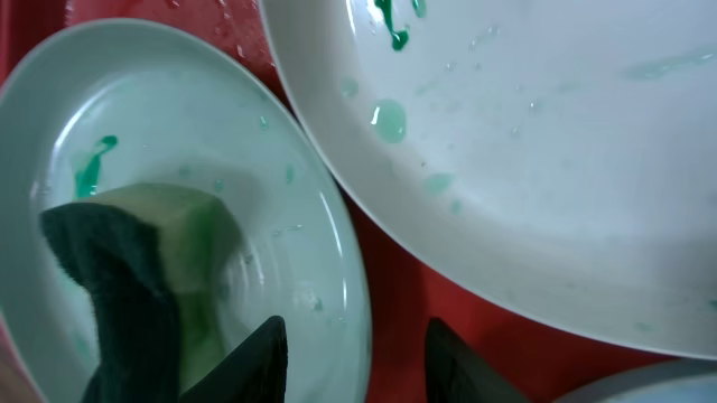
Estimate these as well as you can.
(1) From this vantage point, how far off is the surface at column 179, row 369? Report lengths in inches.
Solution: Approx. 5.0 inches
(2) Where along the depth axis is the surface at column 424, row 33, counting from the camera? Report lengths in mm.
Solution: Approx. 101 millimeters
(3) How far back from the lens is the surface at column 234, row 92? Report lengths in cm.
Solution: Approx. 12.0 centimeters
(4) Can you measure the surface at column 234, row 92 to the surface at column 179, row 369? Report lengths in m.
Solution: Approx. 0.098 meters
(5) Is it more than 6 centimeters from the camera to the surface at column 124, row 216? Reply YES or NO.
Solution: YES
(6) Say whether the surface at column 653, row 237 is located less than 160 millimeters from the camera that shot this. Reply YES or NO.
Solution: YES
